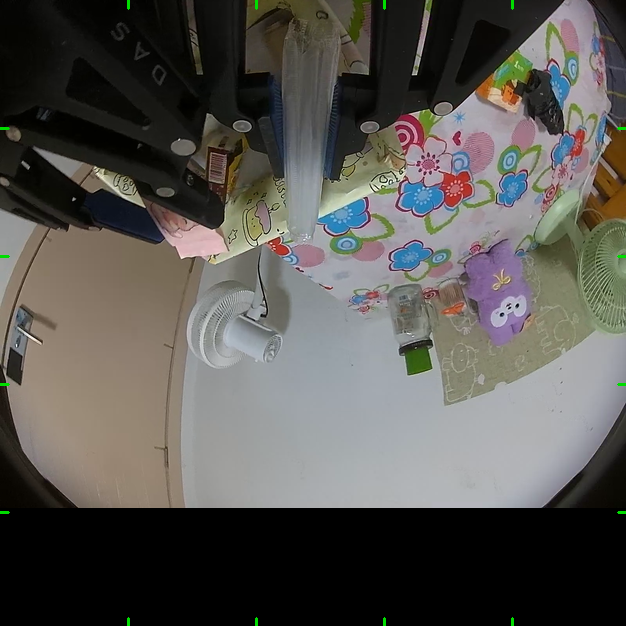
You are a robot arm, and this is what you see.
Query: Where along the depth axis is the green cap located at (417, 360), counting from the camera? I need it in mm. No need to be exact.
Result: 380
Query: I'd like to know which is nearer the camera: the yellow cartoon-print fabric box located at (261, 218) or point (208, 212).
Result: point (208, 212)
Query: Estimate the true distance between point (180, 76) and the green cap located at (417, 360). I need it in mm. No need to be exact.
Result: 495
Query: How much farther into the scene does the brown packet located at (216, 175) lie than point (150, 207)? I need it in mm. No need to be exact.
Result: 73
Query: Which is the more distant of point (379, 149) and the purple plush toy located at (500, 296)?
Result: purple plush toy located at (500, 296)
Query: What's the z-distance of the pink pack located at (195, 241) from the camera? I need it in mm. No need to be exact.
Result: 129
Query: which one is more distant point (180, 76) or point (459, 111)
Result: point (459, 111)
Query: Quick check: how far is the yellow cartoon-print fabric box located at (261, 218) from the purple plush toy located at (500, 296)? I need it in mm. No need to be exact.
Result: 460
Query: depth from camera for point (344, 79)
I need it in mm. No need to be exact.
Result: 63
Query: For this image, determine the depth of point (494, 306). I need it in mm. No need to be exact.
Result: 361
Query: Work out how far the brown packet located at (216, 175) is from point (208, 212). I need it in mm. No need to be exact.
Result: 95
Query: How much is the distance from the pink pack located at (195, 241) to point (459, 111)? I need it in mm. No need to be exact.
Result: 276
